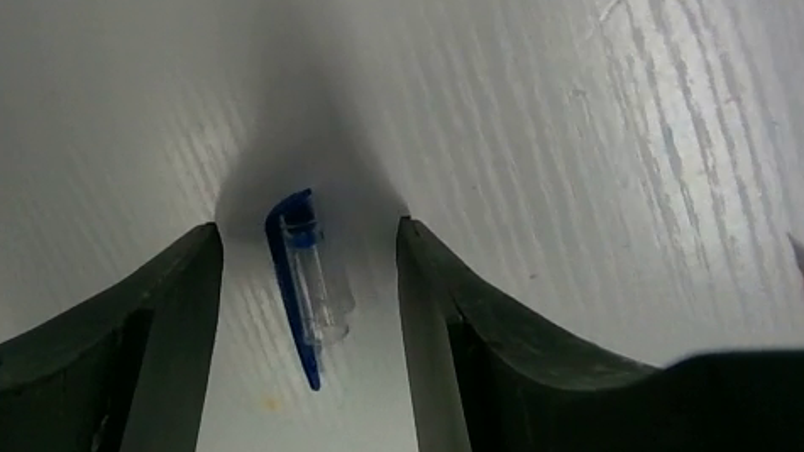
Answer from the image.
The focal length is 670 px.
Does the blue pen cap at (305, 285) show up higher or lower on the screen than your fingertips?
lower
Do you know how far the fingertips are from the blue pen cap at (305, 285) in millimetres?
13mm
